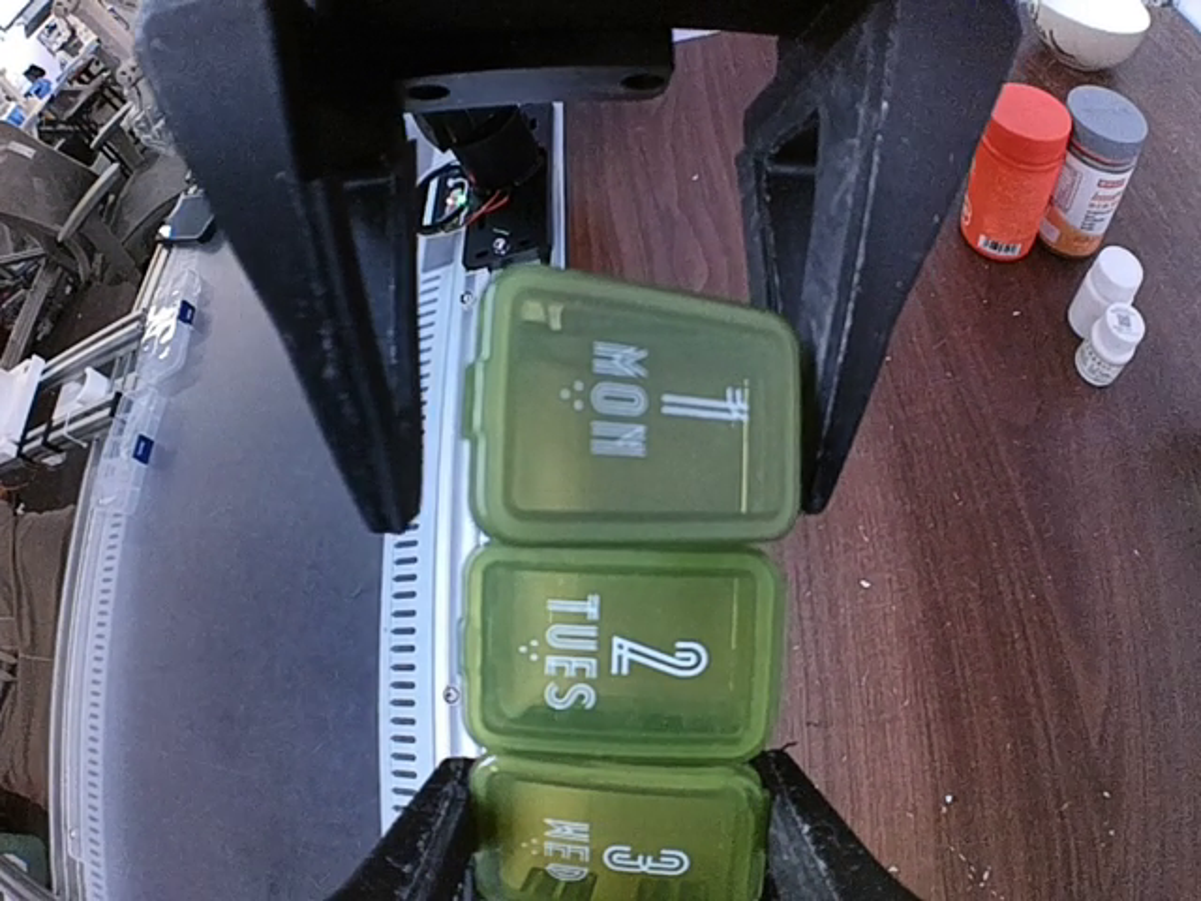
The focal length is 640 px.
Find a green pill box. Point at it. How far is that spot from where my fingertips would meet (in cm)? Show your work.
Where the fingertips would meet: at (620, 787), depth: about 9.2 cm
Green pill box: at (635, 412), depth: about 6.7 cm
Ahead = object depth - fingertip depth = 6.7 - 9.2 = -2.5 cm
Right of the fingertips: about 0.1 cm
Down from the fingertips: about -5.8 cm
Straight-line distance = sqrt(ahead^2 + right^2 + down^2) = sqrt((-2.5)^2 + 0.1^2 + (-5.8)^2) = 6.3 cm
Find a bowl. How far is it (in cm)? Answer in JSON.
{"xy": [1094, 36], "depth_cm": 33.5}
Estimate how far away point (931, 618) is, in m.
0.287
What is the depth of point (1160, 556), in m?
0.255
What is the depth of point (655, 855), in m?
0.072
